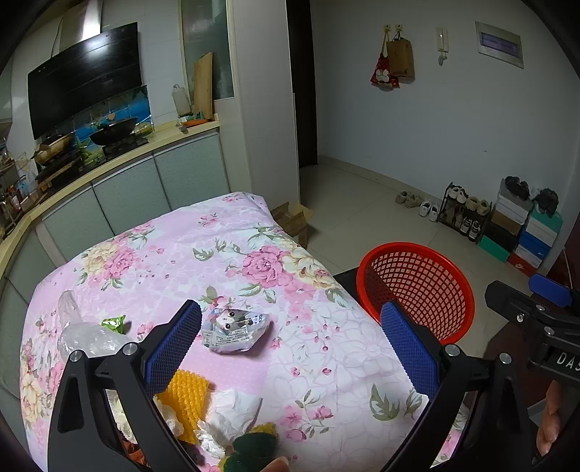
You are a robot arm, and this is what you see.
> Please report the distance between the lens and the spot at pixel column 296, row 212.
126.6 cm
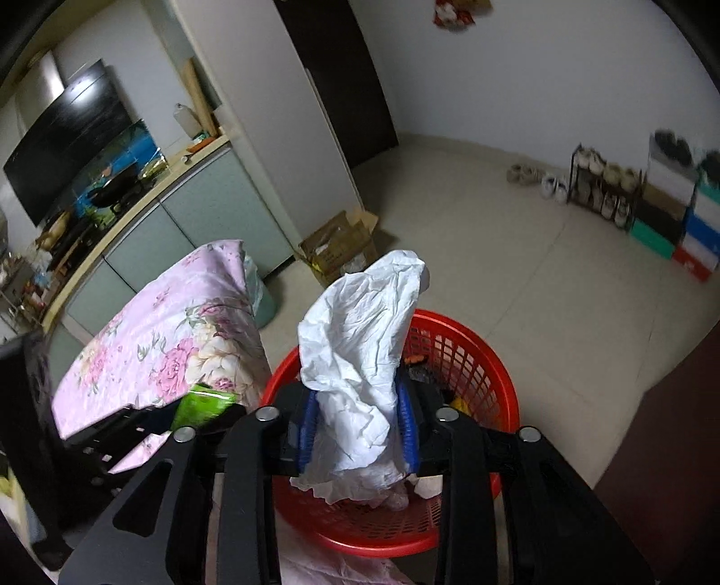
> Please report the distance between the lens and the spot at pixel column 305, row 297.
127.4 cm
